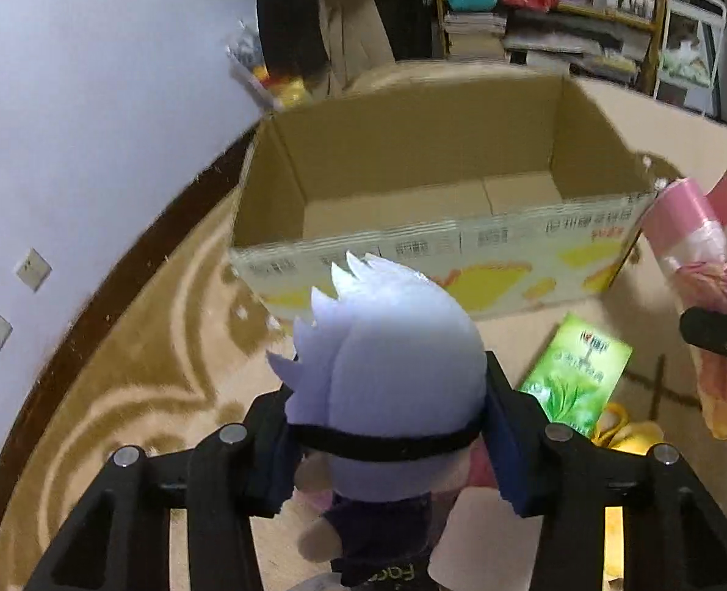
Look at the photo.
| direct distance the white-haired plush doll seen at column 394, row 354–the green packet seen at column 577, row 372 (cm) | 18.1 |
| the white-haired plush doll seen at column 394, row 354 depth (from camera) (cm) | 8.4 |
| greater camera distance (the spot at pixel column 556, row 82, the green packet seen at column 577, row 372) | spot at pixel column 556, row 82 |
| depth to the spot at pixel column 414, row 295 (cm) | 9.0 |
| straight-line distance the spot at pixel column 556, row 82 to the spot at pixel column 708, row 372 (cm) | 25.2 |
